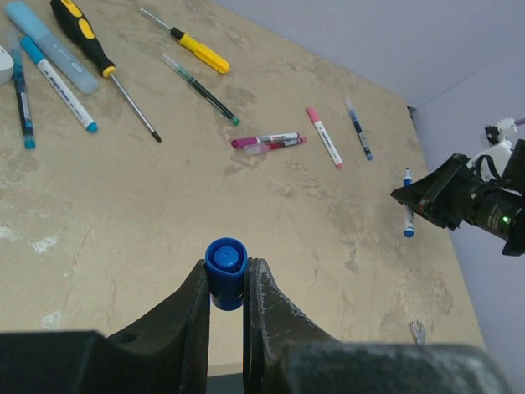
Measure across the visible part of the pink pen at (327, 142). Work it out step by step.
Actual size ≈ 12.5 cm
Endpoints: (309, 107), (341, 168)
Apparent size = √((341 − 309)² + (168 − 107)²) = 69 px
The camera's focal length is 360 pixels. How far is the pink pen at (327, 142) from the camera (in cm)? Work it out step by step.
Distance = focal length × actual size ÷ apparent size = 360 × 12.5 ÷ 69 = 65.2 cm
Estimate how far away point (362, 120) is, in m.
0.762
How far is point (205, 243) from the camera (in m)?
0.429
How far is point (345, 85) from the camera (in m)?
0.777
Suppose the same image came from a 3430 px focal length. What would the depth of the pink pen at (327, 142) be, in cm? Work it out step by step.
Distance = focal length × actual size ÷ apparent size = 3430 × 12.5 ÷ 69 = 621.4 cm
